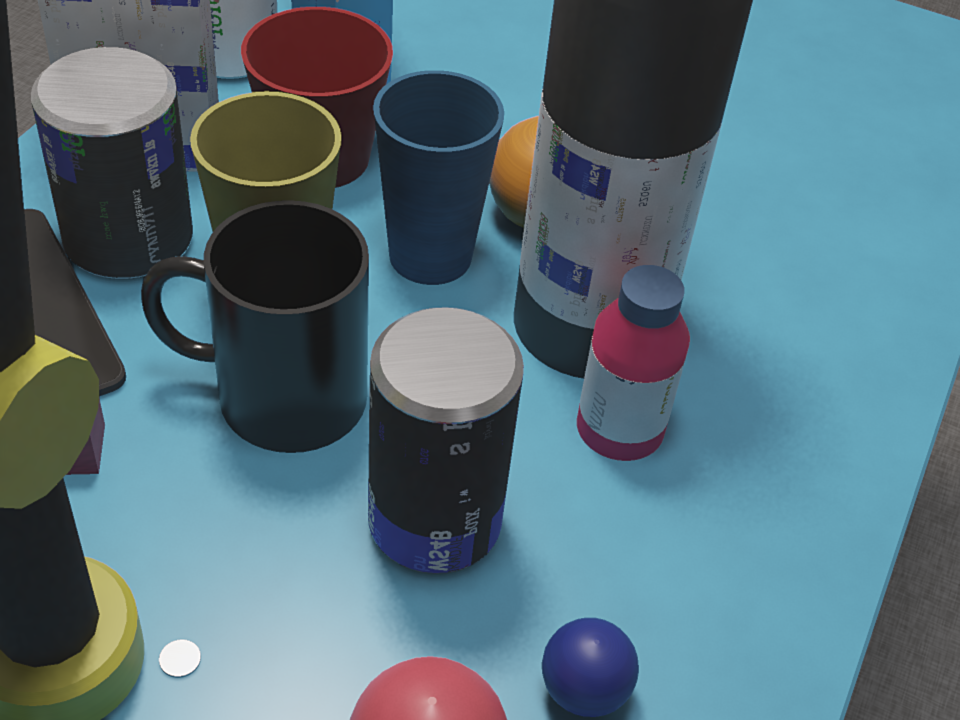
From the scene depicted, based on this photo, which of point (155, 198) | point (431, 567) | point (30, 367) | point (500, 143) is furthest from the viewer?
point (500, 143)

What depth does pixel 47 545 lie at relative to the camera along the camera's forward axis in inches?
19.79

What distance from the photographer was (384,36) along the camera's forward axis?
0.795 meters

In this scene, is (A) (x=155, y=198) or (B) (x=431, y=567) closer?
(B) (x=431, y=567)

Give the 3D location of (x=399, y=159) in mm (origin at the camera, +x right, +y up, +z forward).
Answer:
(-42, 105, 699)

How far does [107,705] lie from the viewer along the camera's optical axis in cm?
57.3

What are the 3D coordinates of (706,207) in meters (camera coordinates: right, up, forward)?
(0.141, 0.095, 0.835)

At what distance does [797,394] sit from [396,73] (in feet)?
1.171

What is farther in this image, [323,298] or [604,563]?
[323,298]

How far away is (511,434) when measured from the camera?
23.20 inches

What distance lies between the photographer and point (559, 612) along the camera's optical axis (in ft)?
2.074

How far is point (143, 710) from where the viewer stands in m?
0.584

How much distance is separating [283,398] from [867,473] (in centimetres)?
30.6

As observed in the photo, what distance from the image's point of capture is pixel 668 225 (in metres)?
0.655

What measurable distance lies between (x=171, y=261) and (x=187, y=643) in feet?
0.594

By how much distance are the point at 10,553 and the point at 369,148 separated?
0.396 m

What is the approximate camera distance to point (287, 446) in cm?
68.0

